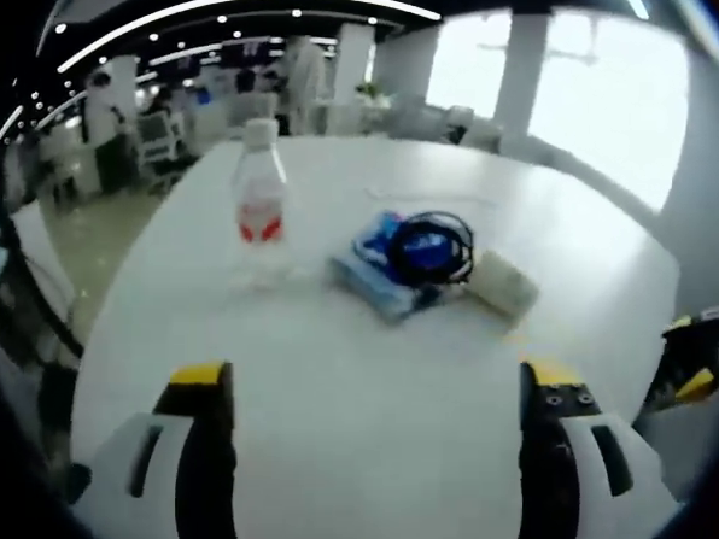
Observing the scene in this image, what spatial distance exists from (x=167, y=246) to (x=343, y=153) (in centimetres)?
58.1

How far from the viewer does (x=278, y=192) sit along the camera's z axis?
220mm

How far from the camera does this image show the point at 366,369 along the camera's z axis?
21.6cm

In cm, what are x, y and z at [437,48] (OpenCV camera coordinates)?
(130.3, -386.9, 308.3)

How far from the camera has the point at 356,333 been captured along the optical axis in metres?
0.246

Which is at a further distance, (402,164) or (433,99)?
(433,99)

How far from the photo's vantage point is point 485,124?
6.208ft

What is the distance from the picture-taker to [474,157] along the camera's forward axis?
0.993 meters

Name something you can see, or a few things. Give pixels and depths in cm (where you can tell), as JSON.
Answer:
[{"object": "blue packet", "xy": [381, 279], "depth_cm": 28.8}, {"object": "black coiled cable", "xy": [436, 249]}, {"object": "water bottle", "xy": [258, 194]}]

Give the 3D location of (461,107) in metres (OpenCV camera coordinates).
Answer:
(1.147, -1.850, 2.339)

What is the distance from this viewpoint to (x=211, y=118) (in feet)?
8.452

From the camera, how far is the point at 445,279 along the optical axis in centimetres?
27.6

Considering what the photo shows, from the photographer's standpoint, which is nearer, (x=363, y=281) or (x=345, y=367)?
(x=345, y=367)

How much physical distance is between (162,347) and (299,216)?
0.289 meters

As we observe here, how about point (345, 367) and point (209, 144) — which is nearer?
point (345, 367)

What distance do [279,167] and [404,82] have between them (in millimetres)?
5412

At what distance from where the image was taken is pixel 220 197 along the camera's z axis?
0.444m

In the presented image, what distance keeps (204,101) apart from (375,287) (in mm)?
3754
